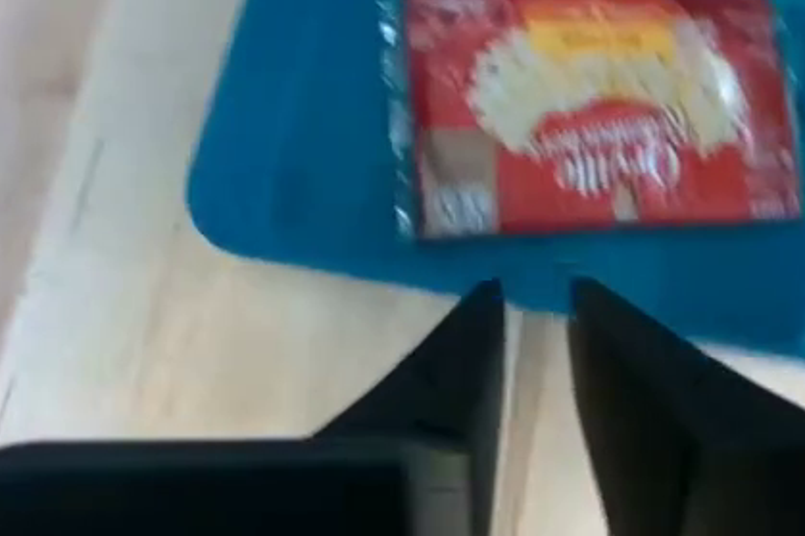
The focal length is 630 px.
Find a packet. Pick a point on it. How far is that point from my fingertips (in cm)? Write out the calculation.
Where the fingertips would meet: at (550, 313), depth: about 10.9 cm
Packet: at (588, 108), depth: about 24.7 cm
Forward = object depth - fingertip depth = 24.7 - 10.9 = 13.8 cm
Right of the fingertips: about 2.8 cm
Down from the fingertips: about -5.7 cm
Total distance = sqrt(forward^2 + right^2 + down^2) = sqrt(13.8^2 + 2.8^2 + (-5.7)^2) = 15.2 cm
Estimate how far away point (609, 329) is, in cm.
8.3
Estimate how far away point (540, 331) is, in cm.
24.7
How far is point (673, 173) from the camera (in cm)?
24.8
